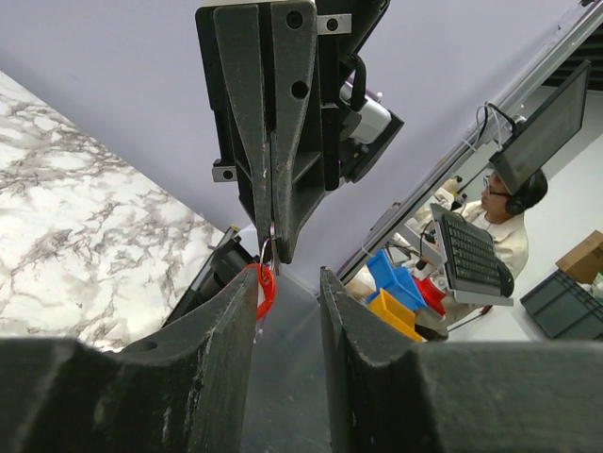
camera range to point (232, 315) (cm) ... 9.5
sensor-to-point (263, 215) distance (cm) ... 15.8
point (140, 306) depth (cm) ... 57.4
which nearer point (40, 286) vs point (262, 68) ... point (262, 68)
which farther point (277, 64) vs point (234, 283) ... point (277, 64)
